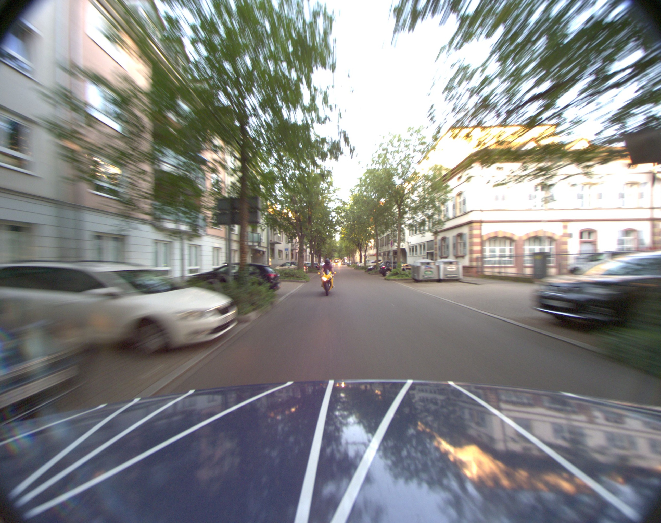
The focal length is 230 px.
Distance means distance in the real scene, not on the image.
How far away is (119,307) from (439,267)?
1632 centimetres

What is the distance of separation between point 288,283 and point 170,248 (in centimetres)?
741

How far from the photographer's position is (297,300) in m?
10.2

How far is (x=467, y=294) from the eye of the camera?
1097 centimetres

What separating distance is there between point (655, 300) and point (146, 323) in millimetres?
7996

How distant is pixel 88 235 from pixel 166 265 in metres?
4.36

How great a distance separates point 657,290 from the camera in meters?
3.47

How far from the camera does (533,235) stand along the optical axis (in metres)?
18.2

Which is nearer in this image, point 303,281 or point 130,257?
point 130,257

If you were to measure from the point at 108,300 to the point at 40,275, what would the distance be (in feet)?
4.75

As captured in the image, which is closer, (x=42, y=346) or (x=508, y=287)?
(x=42, y=346)

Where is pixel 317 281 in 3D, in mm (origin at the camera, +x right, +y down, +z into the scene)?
(-1226, 1420, 19661)

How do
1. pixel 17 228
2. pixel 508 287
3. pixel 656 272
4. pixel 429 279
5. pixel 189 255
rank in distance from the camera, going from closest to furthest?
pixel 656 272
pixel 17 228
pixel 508 287
pixel 189 255
pixel 429 279

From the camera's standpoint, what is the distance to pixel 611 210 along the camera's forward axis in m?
18.1

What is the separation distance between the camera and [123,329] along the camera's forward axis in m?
3.67

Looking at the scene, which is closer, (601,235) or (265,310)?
(265,310)

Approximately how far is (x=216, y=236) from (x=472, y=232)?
19.9 meters

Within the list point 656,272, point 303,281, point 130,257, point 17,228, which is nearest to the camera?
point 656,272

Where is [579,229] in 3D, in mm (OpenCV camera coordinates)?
(19414, -2690, 18201)

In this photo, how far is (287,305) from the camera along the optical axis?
9.14 meters

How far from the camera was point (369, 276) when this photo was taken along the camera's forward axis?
24.4m

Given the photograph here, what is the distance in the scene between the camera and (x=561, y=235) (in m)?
18.2

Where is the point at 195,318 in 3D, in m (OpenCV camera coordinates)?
(-2.33, 0.93, 3.98)
